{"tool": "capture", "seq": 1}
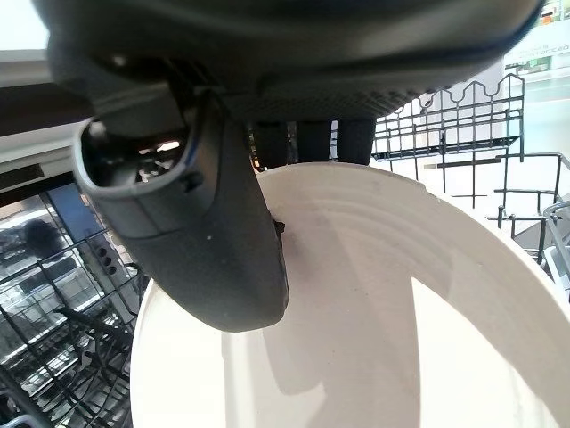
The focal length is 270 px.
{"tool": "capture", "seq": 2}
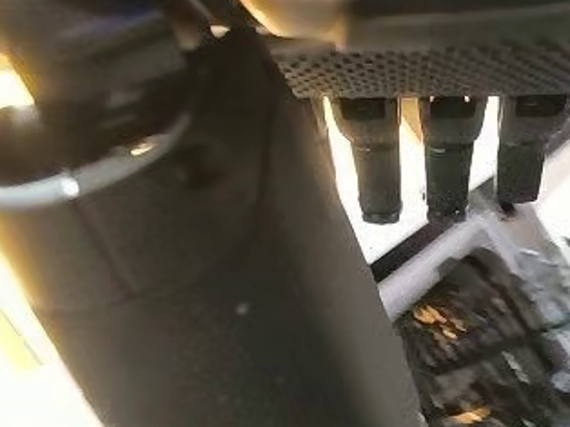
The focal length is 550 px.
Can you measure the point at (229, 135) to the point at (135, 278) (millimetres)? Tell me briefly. Approximately 16 mm.
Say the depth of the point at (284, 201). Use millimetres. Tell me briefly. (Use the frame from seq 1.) Looks like 115 mm.
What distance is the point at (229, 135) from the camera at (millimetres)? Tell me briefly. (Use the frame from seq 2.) The depth is 54 mm.
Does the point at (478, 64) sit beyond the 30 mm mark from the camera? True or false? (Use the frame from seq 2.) True.
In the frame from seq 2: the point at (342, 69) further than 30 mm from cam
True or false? True.
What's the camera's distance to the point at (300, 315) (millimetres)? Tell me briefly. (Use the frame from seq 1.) Approximately 135 mm.
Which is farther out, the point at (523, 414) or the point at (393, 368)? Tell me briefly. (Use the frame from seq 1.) That's the point at (393, 368).
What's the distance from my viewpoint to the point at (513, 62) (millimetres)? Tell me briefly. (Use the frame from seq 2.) I'd estimate 65 mm.
